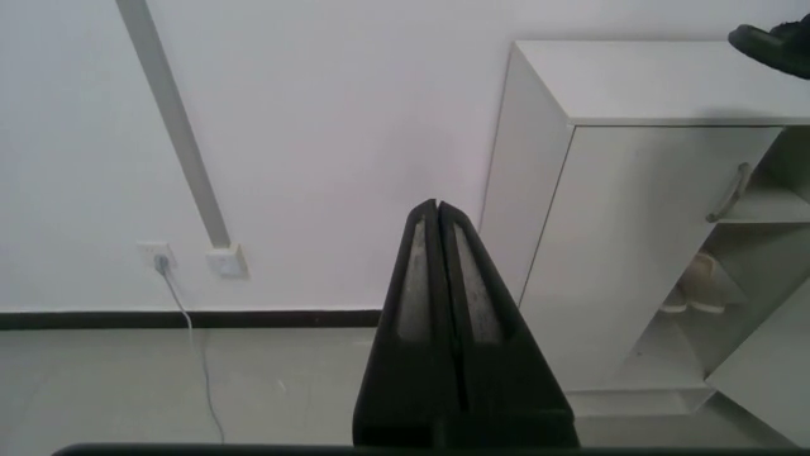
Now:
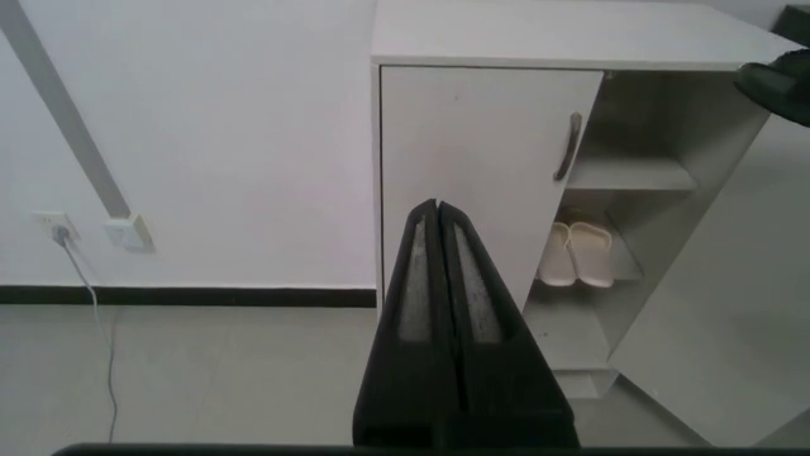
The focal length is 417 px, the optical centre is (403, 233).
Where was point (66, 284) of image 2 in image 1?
[163, 309]
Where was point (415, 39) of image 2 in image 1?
[601, 99]
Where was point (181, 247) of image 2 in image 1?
[277, 274]
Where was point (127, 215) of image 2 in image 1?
[228, 245]
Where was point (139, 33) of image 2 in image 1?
[275, 78]
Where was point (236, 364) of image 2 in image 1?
[330, 386]
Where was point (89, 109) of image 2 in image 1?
[212, 148]
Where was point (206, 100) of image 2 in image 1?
[328, 138]
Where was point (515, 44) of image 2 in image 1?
[695, 102]
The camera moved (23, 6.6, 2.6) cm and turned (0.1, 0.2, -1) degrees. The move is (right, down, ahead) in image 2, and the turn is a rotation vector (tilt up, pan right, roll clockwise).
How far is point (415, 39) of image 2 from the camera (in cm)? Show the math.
In image 1: (601, 99)
Lens distortion: small
With the camera's turn undone = (601, 99) rotated by (-0.1, -0.2, 1) degrees = (601, 103)
Shift in x = 601 - 415 = 186 px
Pixels from centre = 601 - 403 = 198 px
Depth = (focal length * move right - pixels from centre * move ahead) / shift = (417 * 23 - 198 * 2.6) / 186 = (9591 - 514.8) / 186 = 9076.2 / 186 = 48.8 cm
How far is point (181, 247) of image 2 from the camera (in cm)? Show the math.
In image 1: (277, 274)
Lens distortion: small
With the camera's turn undone = (277, 274) rotated by (-0.1, -0.2, 1) degrees = (275, 273)
Shift in x = 275 - 181 = 94 px
Pixels from centre = 275 - 403 = -128 px
Depth = (focal length * move right - pixels from centre * move ahead) / shift = (417 * 23 - (-128) * 2.6) / 94 = (9591 - (-332.8)) / 94 = 9923.8 / 94 = 105.6 cm
